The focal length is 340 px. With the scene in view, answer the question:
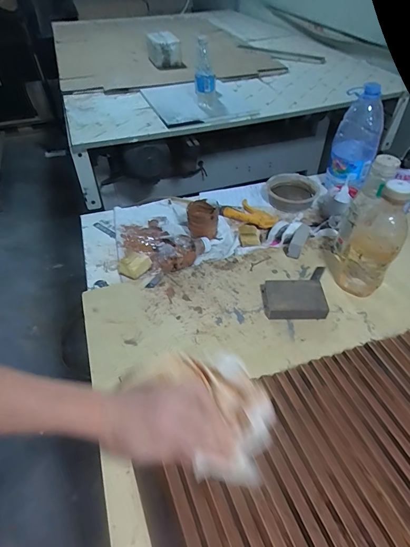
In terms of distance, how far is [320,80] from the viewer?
4.768 feet

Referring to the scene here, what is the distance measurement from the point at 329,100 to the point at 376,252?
40.34 inches

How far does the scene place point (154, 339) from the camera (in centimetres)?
56.5

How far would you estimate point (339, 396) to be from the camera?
0.44 metres

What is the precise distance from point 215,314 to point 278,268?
0.17m

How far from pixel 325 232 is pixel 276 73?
1097 millimetres

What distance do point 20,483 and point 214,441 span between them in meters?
1.14

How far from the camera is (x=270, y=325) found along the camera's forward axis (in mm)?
584

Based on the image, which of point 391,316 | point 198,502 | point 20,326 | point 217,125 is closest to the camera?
point 198,502

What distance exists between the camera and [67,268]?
1990 millimetres

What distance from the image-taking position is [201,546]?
0.33 metres

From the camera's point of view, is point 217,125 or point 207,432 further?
point 217,125

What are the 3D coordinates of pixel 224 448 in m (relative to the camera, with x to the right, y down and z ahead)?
(0.021, 0.192, 0.375)

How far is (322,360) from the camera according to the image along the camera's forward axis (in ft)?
1.55

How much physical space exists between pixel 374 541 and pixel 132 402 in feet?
0.91

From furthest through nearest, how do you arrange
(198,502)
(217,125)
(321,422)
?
1. (217,125)
2. (321,422)
3. (198,502)

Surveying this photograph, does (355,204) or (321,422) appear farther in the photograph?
(355,204)

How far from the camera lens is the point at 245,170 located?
1833mm

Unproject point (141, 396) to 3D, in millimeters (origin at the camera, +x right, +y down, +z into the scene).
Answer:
(-73, 140, 392)

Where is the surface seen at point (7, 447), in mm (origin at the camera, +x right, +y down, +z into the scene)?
(-680, 599, 1180)

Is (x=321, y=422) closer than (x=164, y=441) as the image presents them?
No

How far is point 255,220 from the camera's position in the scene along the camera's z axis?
78.1 cm

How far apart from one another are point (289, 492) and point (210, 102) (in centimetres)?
121.2
